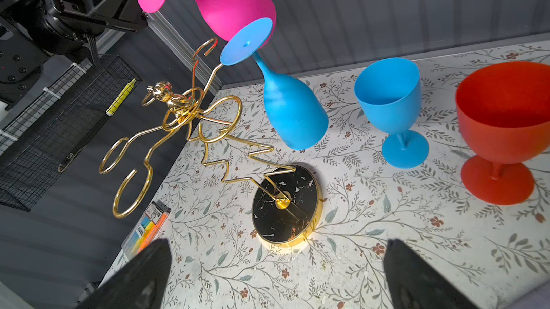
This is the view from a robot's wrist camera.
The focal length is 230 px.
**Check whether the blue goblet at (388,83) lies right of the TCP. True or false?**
true

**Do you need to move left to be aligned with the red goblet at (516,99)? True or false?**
false

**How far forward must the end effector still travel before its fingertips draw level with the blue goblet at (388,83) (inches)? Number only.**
10.9

